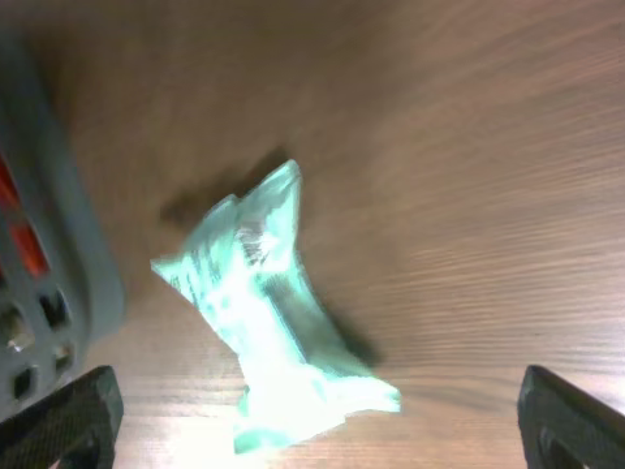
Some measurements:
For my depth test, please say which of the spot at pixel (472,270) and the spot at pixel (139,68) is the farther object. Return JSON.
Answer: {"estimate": "spot at pixel (139,68)"}
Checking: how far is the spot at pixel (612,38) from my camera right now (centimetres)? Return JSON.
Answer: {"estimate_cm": 14.3}
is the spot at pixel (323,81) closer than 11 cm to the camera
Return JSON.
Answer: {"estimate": false}
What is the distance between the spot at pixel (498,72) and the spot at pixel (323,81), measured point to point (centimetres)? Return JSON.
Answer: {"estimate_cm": 7.2}
